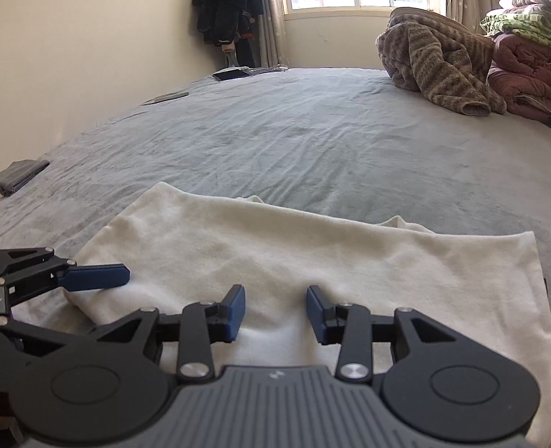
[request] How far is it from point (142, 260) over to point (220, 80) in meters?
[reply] 1.42
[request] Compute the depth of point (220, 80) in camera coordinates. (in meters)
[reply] 1.34
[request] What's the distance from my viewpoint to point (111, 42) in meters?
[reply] 1.29
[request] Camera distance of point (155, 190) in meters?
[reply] 0.26
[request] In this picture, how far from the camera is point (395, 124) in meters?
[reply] 0.44
